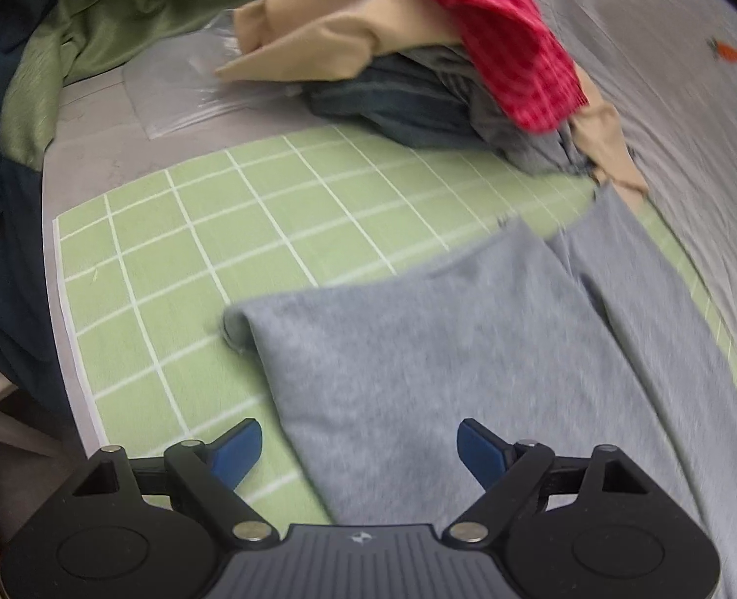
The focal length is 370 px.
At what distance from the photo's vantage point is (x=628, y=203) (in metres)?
0.383

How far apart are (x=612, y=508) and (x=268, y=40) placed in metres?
0.353

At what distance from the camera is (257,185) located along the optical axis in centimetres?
22.5

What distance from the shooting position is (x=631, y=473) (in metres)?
0.070

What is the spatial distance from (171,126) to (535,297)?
0.305 meters

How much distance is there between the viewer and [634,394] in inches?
8.56

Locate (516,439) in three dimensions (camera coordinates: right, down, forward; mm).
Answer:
(81, 73, 176)

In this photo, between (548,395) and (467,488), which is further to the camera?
(548,395)

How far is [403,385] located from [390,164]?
17.2cm

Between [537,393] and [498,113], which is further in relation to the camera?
[498,113]

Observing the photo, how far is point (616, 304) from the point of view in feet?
0.834

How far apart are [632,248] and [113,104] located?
0.547m

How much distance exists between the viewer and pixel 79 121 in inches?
8.98

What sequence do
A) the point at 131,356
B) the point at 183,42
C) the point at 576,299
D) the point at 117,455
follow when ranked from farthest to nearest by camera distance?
1. the point at 183,42
2. the point at 576,299
3. the point at 131,356
4. the point at 117,455

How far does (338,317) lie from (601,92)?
0.605m

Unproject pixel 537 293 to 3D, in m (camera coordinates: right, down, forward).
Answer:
(0.118, -0.007, 0.238)

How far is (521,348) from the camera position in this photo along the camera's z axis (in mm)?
209

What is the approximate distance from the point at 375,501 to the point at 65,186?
288 mm

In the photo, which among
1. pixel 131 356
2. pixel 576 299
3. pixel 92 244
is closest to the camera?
pixel 131 356

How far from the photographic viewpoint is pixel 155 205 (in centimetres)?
19.8

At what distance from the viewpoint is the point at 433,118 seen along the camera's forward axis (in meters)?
0.292

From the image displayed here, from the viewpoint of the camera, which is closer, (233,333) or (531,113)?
(233,333)

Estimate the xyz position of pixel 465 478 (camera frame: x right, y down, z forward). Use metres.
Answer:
(0.047, 0.085, 0.157)
